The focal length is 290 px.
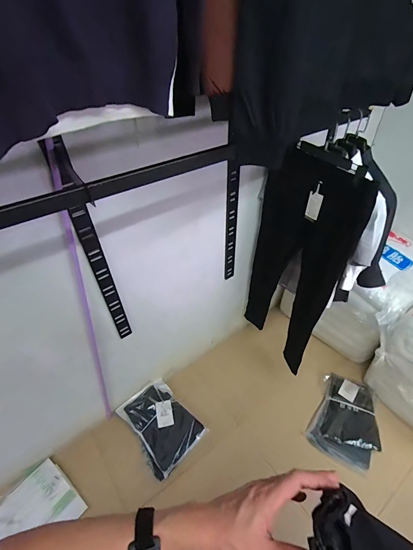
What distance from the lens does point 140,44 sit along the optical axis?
398 millimetres

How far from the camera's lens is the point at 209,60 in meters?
0.47

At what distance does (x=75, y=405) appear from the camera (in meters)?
1.28

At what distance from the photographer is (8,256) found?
73.9 centimetres

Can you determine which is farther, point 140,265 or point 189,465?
point 189,465

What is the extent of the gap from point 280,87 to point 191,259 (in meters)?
0.84

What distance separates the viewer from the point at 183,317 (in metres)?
1.47

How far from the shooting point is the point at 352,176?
0.86 meters

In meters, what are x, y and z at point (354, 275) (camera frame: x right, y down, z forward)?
(0.540, 0.002, 1.069)

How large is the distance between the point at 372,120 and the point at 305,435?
162.6cm

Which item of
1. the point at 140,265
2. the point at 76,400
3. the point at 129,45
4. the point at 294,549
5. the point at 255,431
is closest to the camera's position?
the point at 294,549

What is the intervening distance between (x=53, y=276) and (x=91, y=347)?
1.334ft

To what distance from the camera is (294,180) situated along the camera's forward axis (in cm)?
105.4

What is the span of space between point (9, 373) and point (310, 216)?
119.2cm

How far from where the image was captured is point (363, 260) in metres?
0.98

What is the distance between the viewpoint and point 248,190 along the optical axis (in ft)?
3.80

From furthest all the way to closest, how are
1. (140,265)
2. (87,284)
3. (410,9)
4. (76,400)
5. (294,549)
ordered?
(76,400)
(140,265)
(87,284)
(410,9)
(294,549)

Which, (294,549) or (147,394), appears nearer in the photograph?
(294,549)

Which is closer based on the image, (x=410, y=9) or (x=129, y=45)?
(x=129, y=45)

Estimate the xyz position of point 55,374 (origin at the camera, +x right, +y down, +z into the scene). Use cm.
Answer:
(-59.4, 39.3, 115.0)

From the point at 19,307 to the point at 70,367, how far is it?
0.38m

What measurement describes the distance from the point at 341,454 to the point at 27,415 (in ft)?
4.56

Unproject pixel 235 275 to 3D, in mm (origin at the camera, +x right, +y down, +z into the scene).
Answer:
(145, 1, 1458)
